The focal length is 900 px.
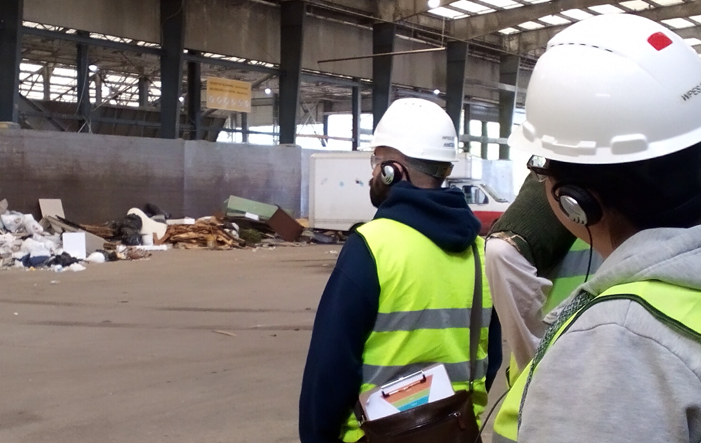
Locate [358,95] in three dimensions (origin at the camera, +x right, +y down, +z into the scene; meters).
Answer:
(0.28, -4.68, 33.50)

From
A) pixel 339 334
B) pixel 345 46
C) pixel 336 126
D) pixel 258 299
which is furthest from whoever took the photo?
pixel 336 126

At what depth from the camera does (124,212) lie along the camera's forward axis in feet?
81.0

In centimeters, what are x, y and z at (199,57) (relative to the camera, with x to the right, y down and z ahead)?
(-458, -499, 2725)

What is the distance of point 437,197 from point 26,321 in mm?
9643

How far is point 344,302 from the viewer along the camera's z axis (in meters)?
2.61

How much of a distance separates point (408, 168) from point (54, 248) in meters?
17.2

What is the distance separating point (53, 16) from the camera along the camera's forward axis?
77.6 feet

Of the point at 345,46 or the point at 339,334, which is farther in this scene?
the point at 345,46

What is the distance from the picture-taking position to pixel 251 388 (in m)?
8.02

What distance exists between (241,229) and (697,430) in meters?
24.3

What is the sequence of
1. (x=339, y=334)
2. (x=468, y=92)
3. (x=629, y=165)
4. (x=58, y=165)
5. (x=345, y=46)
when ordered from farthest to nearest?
(x=468, y=92) → (x=345, y=46) → (x=58, y=165) → (x=339, y=334) → (x=629, y=165)

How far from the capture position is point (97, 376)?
8.35 m

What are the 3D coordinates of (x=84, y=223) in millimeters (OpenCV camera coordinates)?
(-6997, 56, 23553)

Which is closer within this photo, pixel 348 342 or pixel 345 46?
pixel 348 342

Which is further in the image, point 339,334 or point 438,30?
point 438,30

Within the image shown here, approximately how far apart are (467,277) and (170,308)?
10.3 meters

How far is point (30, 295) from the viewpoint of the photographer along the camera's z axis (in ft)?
45.5

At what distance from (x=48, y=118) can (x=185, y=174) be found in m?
5.22

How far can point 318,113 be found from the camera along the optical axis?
4524cm

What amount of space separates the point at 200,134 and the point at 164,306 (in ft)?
56.3

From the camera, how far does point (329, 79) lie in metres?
32.4

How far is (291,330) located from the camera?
11.0 meters
